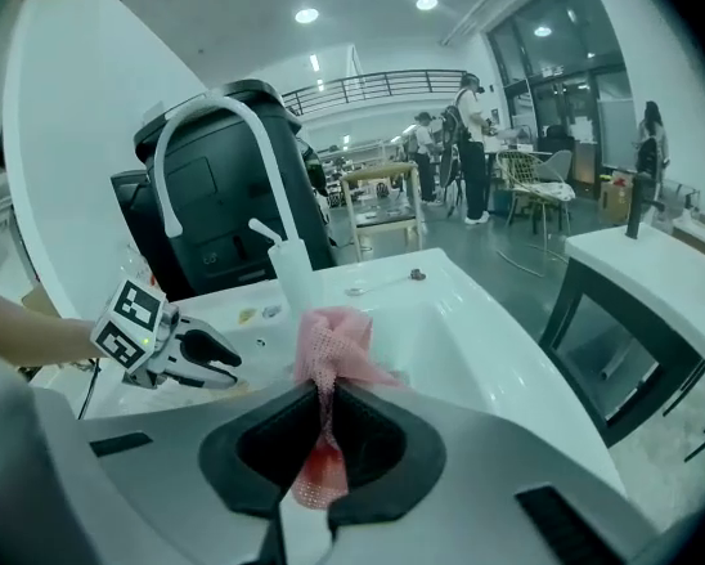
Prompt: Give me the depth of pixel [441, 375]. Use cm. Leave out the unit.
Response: 22.7

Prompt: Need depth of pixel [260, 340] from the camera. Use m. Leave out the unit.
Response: 0.309

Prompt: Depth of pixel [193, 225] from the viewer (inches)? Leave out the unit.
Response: 19.4

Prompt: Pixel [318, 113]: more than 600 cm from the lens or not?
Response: No

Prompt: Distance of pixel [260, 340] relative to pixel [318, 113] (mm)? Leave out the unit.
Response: 5609

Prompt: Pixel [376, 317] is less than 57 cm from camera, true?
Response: Yes

